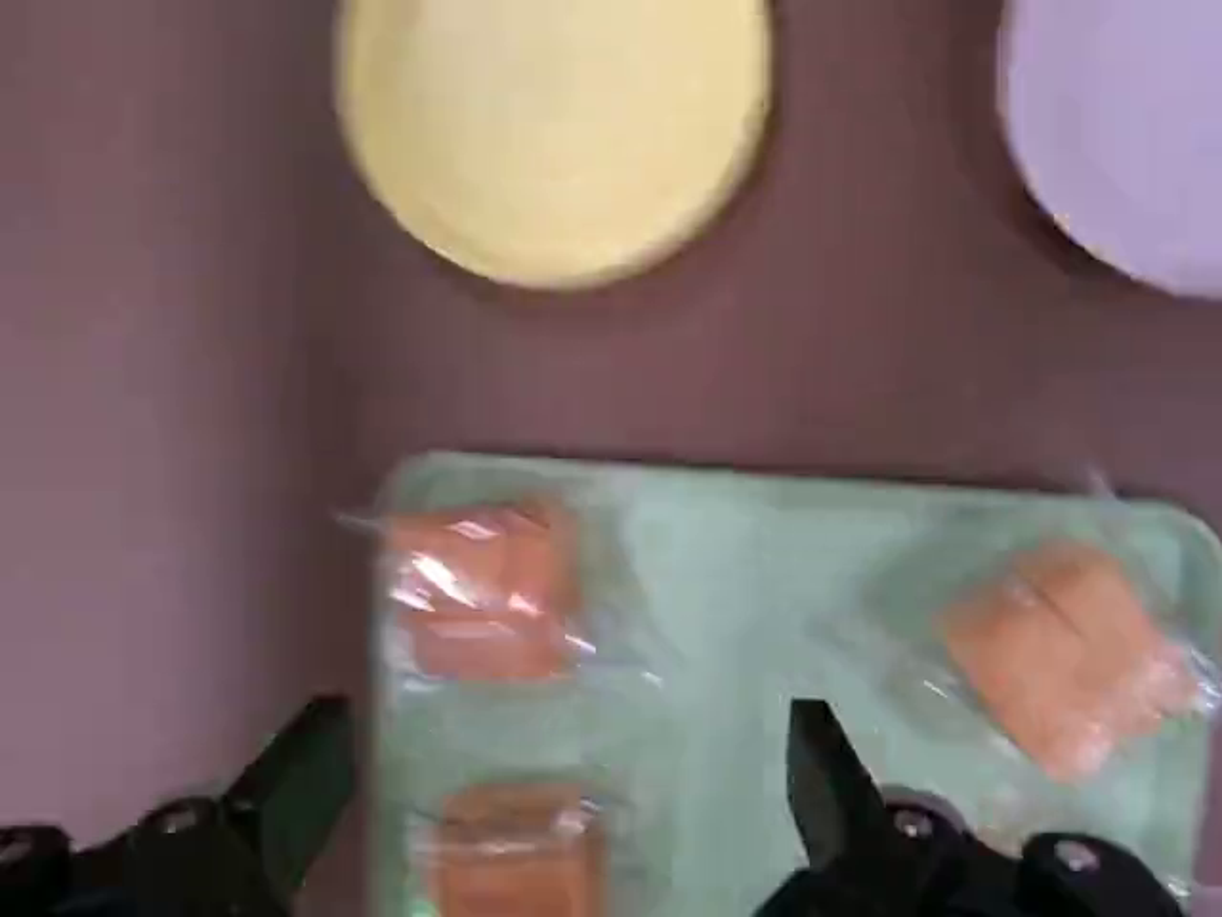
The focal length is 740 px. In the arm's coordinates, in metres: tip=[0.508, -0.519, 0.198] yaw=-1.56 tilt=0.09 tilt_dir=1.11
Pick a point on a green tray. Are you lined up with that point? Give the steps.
Green tray: at (778, 587)
Spot straight below the gripper: (636, 538)
Error right in the image ≈ 0.067 m
Error up in the image ≈ -0.023 m
Image right, in the arm's axes = (cos(yaw), sin(yaw)) = (cos(-1.56), sin(-1.56)) = (0.011, -1.000)
Image up, in the arm's axes = (-sin(yaw), cos(yaw)) = (1.000, 0.011)
Move = error right × image right + error up × image up = 0.067 × (0.011, -1.000) + (-0.023) × (1.000, 0.011) = (-0.022, -0.067) m
New position = tip + move = (0.508, -0.519) + (-0.022, -0.067) = (0.486, -0.586) m
Distance to move = √((-0.022)² + (-0.067)²) = 0.071 m
Lined up (within 0.02 m)? 0.071 ≥ 0.02, so no
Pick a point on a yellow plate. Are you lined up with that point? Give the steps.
Yellow plate: at (554, 142)
Spot straight below the gripper: (636, 538)
Error right in the image ≈ -0.037 m
Error up in the image ≈ 0.182 m
Image right, in the arm's axes = (cos(yaw), sin(yaw)) = (cos(-1.56), sin(-1.56)) = (0.011, -1.000)
Image up, in the arm's axes = (-sin(yaw), cos(yaw)) = (1.000, 0.011)
Move = error right × image right + error up × image up = -0.037 × (0.011, -1.000) + 0.182 × (1.000, 0.011) = (0.182, 0.039) m
New position = tip + move = (0.508, -0.519) + (0.182, 0.039) = (0.690, -0.480) m
Distance to move = √(0.182² + 0.039²) = 0.186 m
Lined up (within 0.02 m)? 0.186 ≥ 0.02, so no
